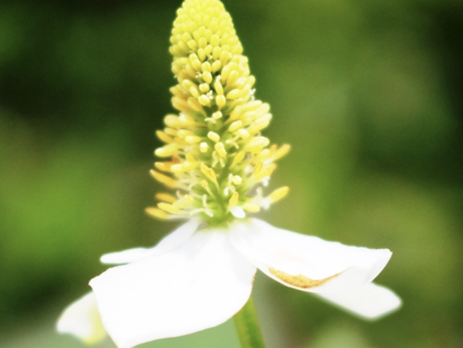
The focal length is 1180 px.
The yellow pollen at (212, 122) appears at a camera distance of 11.1 centimeters.
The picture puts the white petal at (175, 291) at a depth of 9.7 centimeters.
